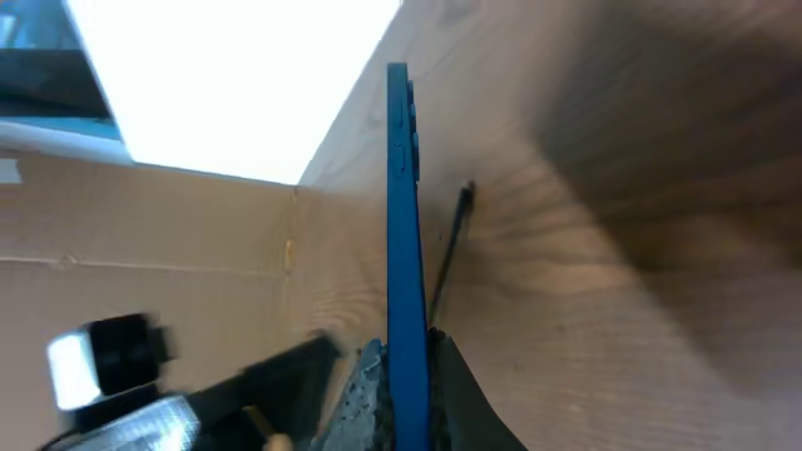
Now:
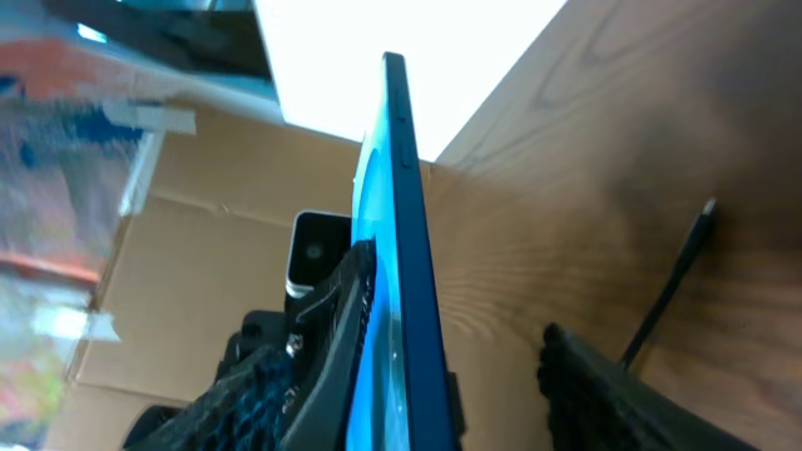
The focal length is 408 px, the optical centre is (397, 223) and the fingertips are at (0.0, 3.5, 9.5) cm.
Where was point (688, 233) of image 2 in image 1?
[456, 203]
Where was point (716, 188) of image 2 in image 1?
[468, 171]
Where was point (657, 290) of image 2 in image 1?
[449, 246]
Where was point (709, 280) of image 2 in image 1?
[471, 230]
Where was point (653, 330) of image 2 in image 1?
[451, 273]
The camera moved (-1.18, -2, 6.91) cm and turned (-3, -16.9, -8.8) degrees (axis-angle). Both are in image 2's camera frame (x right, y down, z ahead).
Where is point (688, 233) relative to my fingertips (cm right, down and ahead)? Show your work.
Match in image 1: (456, 203)
Lens distortion: small
Without the rotation = (456, 203) rotated by (3, 16.9, 8.8) degrees = (593, 199)
Parallax in x = 593 - 688 = -95 px
Pixels from centre = 593 - 397 = 196 px
Depth = (focal length × move right - pixels from centre × move ahead) / parallax = (408 × (-1.18) - 196 × 6.91) / (-95) = (-481.44 - 1354.36) / (-95) = -1835.8 / (-95) = 19.3 cm
Right of the camera ≈ 14.0 cm
Down from the camera ≈ 0.5 cm
Offset = (right, down, depth) - fingertips = (14.0, 0.5, 19.3) - (0.0, 3.5, 9.5) = (14.0, -3.0, 9.8) cm
Between the fingers? no
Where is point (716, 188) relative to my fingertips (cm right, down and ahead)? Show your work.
Match in image 1: (468, 171)
Lens distortion: small
Without the rotation = (468, 171) rotated by (3, 16.9, 8.8) degrees = (614, 165)
Parallax in x = 614 - 716 = -102 px
Pixels from centre = 614 - 397 = 217 px
Depth = (focal length × move right - pixels from centre × move ahead) / parallax = (408 × (-1.18) - 217 × 6.91) / (-102) = (-481.44 - 1499.47) / (-102) = -1980.91 / (-102) = 19.4 cm
Right of the camera ≈ 15.4 cm
Down from the camera ≈ -1.7 cm
Offset = (right, down, depth) - fingertips = (15.4, -1.7, 19.4) - (0.0, 3.5, 9.5) = (15.4, -5.2, 9.9) cm
Between the fingers? no
